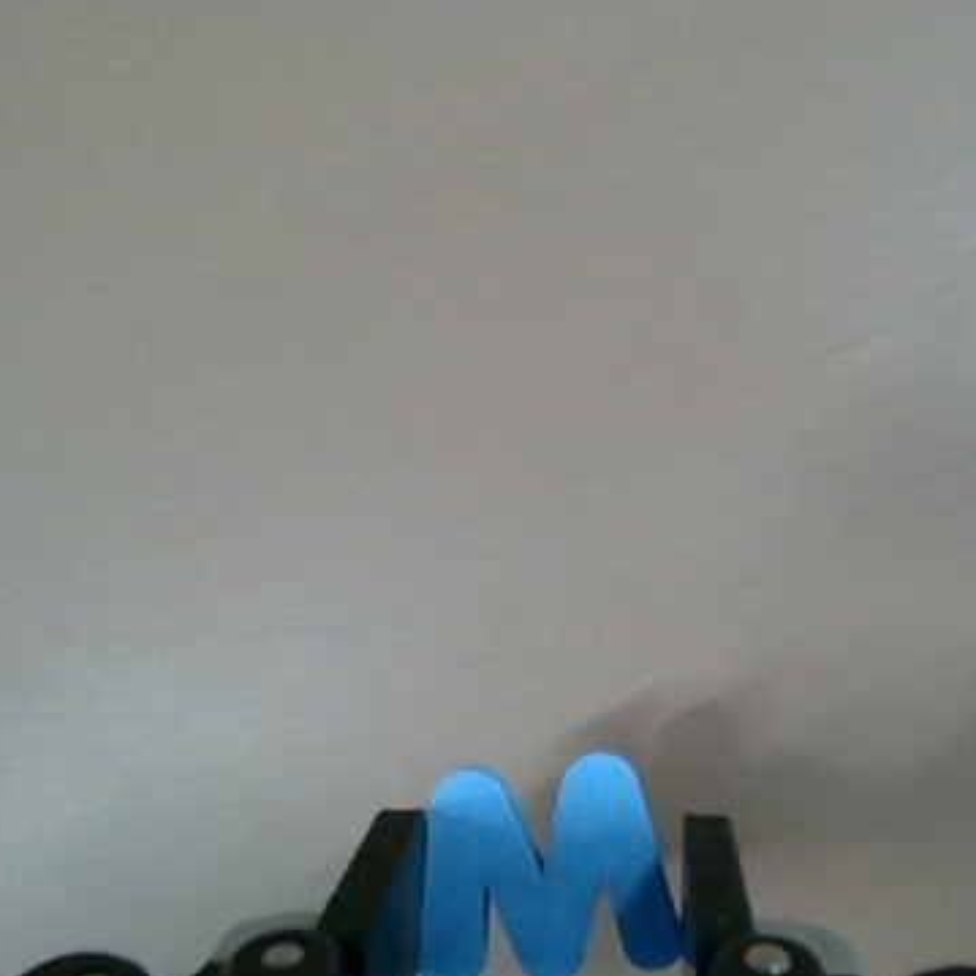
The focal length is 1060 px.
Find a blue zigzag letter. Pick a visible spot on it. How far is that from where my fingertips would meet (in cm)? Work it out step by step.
Where the fingertips would meet: at (551, 904), depth ≈ 16.4 cm
Blue zigzag letter: at (485, 860), depth ≈ 14.9 cm
Ahead = object depth − fingertip depth = 14.9 − 16.4 = -1.5 cm
Right of the fingertips ≈ -0.8 cm
Down from the fingertips ≈ -1.2 cm
Distance = √(ahead² + right² + down²) = √((-1.5)² + (-0.8)² + (-1.2)²) = 2.1 cm
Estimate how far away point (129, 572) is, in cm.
20.3
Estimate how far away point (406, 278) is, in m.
0.200
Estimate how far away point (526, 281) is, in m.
0.197
